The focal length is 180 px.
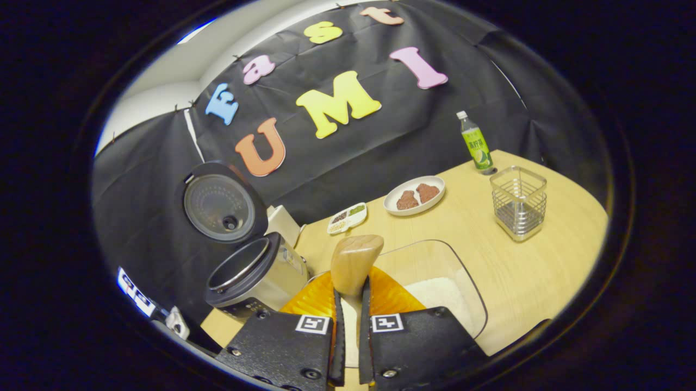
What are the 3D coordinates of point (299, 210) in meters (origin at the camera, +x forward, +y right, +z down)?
(0.849, -0.246, 0.061)

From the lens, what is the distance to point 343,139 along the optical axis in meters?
0.756

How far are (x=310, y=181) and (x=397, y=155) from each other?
0.423 m

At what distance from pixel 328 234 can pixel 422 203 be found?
33.8 centimetres

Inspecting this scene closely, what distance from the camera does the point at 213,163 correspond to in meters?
0.284

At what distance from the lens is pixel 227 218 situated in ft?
1.182

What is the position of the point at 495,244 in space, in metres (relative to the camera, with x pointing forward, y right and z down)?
(0.213, 0.253, 0.089)

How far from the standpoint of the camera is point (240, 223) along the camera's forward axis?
0.369 m

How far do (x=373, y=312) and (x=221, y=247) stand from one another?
1.556 ft

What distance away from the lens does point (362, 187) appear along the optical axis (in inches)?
31.68

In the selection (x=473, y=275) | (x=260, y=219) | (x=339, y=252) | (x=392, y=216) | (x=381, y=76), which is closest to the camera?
(x=339, y=252)

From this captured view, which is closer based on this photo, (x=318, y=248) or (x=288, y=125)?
(x=318, y=248)

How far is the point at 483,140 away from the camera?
0.363m

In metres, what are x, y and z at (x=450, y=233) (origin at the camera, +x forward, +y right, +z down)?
(0.315, 0.210, 0.079)

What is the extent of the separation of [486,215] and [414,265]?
20.0 cm

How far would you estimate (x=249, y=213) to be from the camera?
355mm

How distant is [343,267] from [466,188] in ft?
1.604

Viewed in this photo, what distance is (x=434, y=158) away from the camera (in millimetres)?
693

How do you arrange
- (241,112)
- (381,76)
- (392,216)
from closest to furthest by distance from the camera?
(392,216), (381,76), (241,112)

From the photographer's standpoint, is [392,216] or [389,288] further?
[392,216]

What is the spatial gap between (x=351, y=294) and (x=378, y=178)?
716 mm

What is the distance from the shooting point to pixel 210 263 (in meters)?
0.778

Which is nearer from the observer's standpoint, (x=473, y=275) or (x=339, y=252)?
(x=339, y=252)
